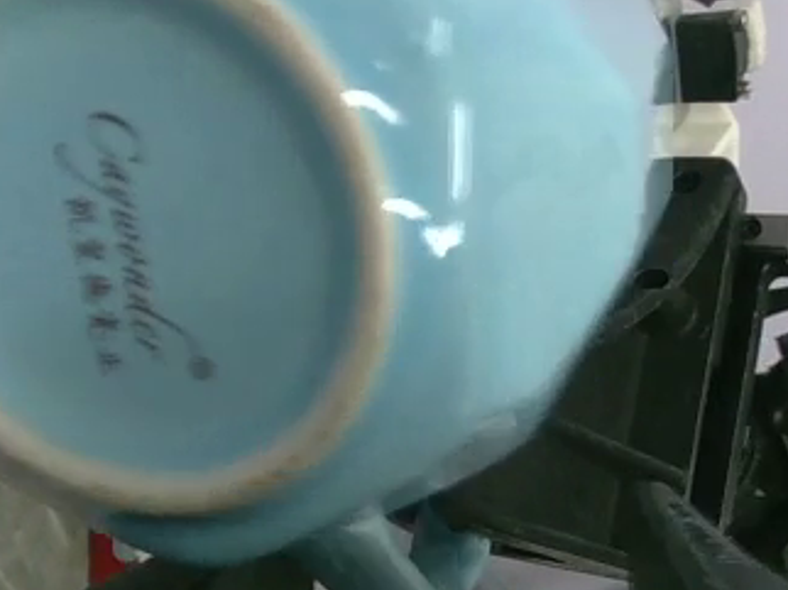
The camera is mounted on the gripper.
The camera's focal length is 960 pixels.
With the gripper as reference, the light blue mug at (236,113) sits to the left.
